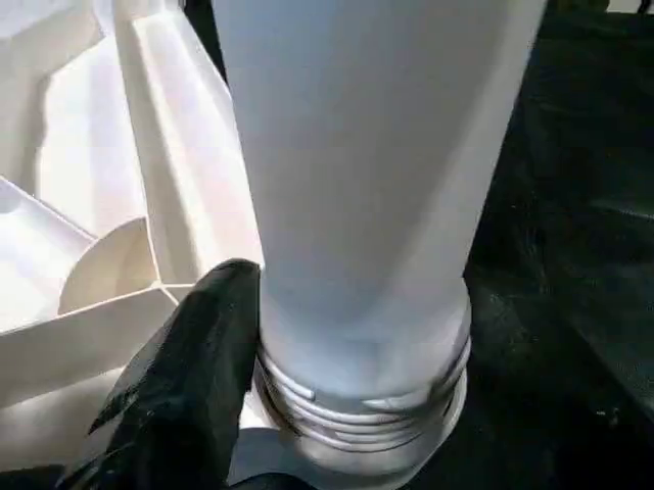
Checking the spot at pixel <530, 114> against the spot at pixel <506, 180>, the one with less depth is the spot at pixel <506, 180>.
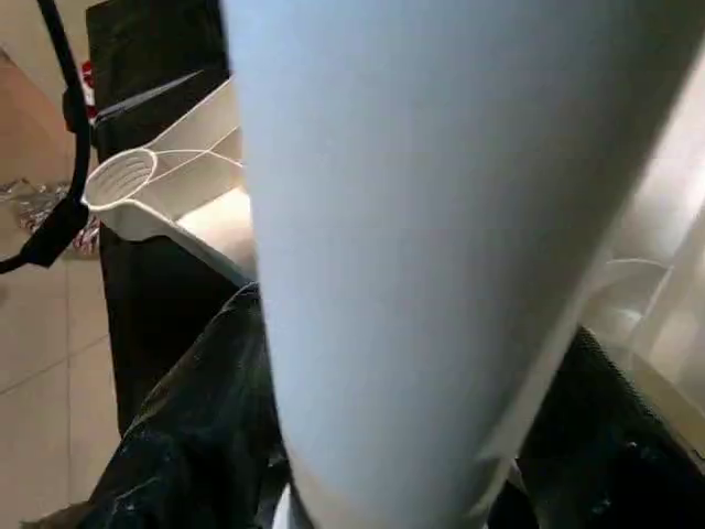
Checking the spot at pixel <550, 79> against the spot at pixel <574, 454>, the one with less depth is the spot at pixel <550, 79>.
